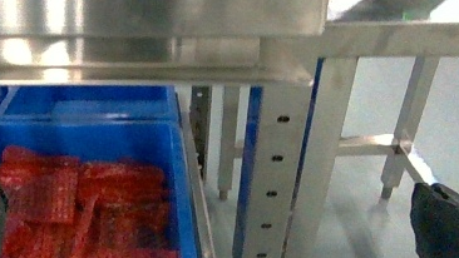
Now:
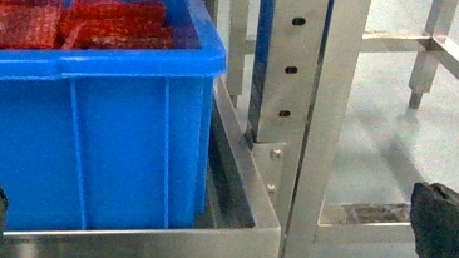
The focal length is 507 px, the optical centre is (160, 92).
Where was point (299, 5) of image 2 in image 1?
[261, 246]
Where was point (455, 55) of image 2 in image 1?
[418, 164]
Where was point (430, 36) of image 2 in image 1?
[398, 143]
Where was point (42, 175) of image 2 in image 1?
out of view
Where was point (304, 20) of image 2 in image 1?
[265, 253]
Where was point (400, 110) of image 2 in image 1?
[373, 201]
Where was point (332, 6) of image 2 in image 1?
[289, 232]
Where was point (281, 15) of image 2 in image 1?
[248, 251]
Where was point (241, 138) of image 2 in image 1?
out of view
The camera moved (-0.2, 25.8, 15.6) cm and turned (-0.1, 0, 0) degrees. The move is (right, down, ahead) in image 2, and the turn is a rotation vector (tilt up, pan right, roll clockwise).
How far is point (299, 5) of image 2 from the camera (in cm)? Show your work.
In image 1: (261, 246)
Lens distortion: small
Corrected for the turn = (261, 246) rotated by (0.1, 0, 0) degrees = (261, 245)
Disparity in y = 245 - 5 = 240 px
Pixels from centre = 245 - 92 = 153 px
Depth = (focal length * move down - pixels from centre * move ahead) / disparity = (507 * 25.8 - 153 * 15.6) / 240 = (13080.6 - 2386.8) / 240 = 10693.8 / 240 = 44.6 cm
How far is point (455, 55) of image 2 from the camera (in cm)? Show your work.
In image 1: (418, 164)
Lens distortion: small
Corrected for the turn = (418, 164) rotated by (0.1, 0, 0) degrees = (418, 163)
Disparity in y = 163 - 55 = 108 px
Pixels from centre = 163 - 92 = 71 px
Depth = (focal length * move down - pixels from centre * move ahead) / disparity = (507 * 25.8 - 71 * 15.6) / 108 = (13080.6 - 1107.6) / 108 = 11973 / 108 = 110.9 cm
